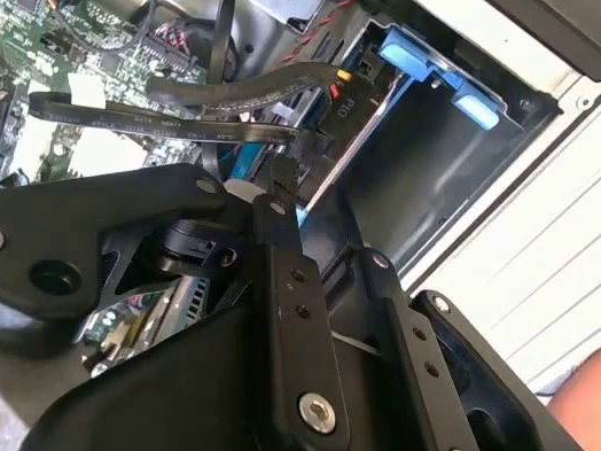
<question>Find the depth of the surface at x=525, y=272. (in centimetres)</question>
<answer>38.5</answer>
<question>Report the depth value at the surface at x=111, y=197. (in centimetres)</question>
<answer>9.0</answer>
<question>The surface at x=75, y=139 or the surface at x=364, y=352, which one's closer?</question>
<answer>surface at x=364, y=352</answer>
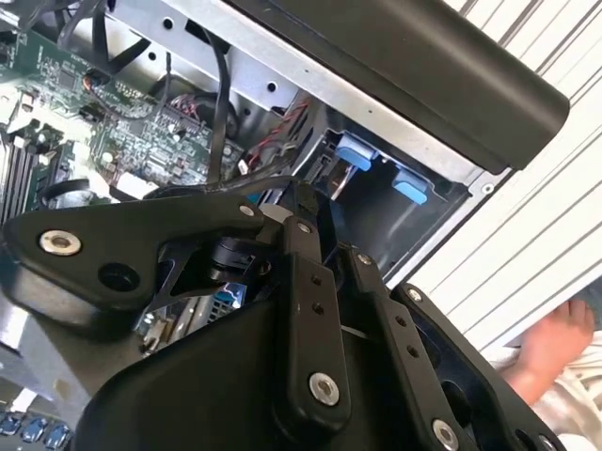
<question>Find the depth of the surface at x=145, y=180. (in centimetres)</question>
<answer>32.6</answer>
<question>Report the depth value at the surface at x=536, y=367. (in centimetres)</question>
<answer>59.1</answer>
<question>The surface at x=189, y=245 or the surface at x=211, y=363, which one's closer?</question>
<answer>surface at x=211, y=363</answer>
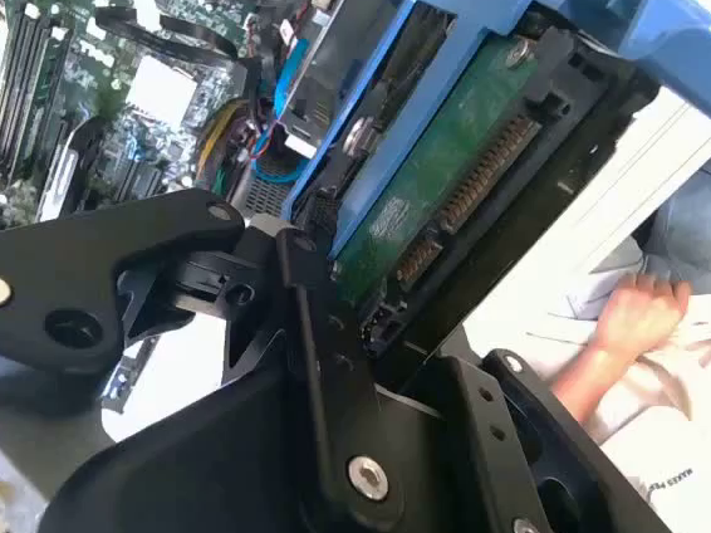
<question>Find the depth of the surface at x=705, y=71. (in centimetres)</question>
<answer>7.1</answer>
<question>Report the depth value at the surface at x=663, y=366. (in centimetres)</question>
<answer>71.6</answer>
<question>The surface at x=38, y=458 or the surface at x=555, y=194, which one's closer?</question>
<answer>surface at x=38, y=458</answer>
